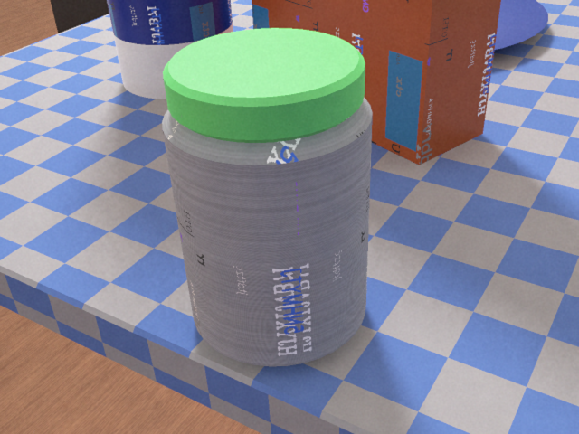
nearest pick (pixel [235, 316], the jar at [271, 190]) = The jar at [271, 190].
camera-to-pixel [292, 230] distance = 22 cm.
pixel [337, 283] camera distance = 24 cm.
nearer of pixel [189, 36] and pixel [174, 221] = Pixel [174, 221].
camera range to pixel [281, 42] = 23 cm.
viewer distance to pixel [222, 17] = 47 cm.
